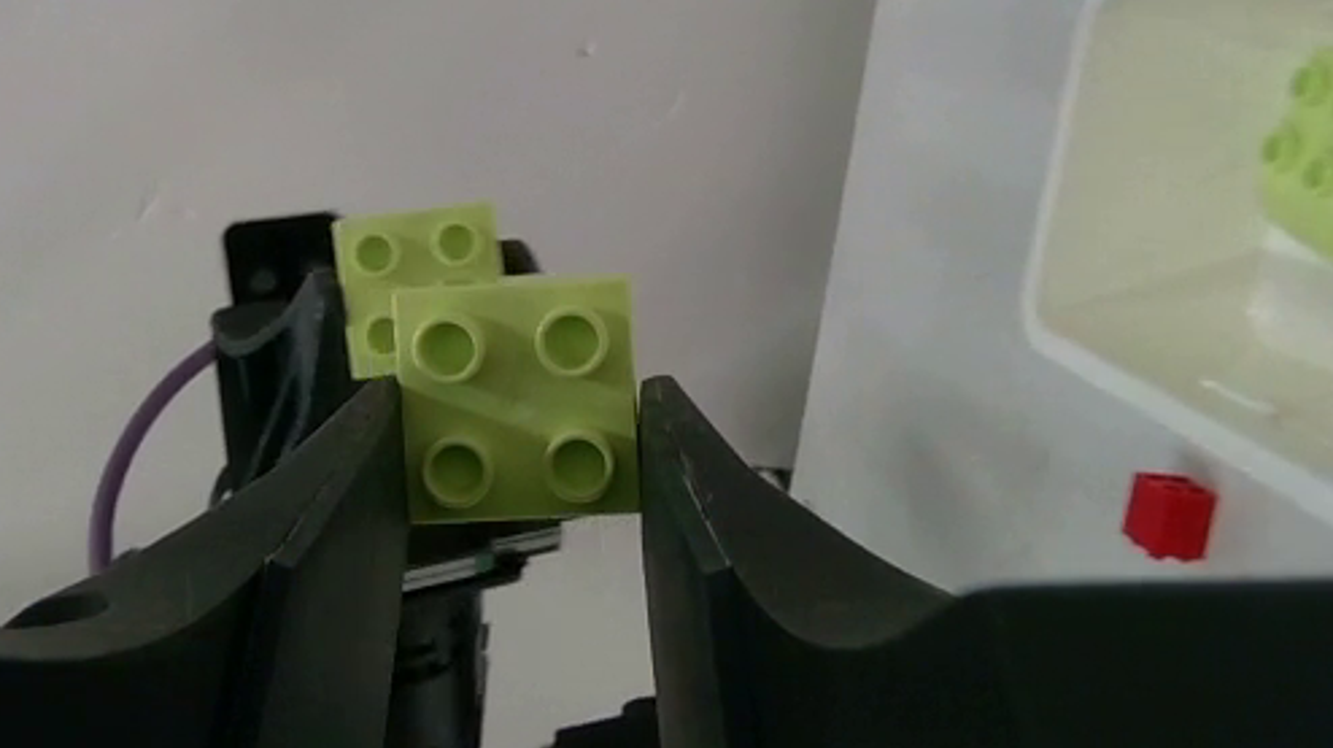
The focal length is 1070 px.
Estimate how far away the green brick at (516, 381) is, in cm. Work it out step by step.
Physical span ≈ 3.2 cm
Endpoints: (510, 278), (525, 518)
Apparent span = √((525 - 510)² + (518 - 278)²) = 240 px
Depth = focal length × physical span / apparent span = 1070 × 3.2 / 240 = 14.3 cm
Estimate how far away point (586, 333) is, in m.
0.141
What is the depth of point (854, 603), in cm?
7.0
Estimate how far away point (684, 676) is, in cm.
9.6
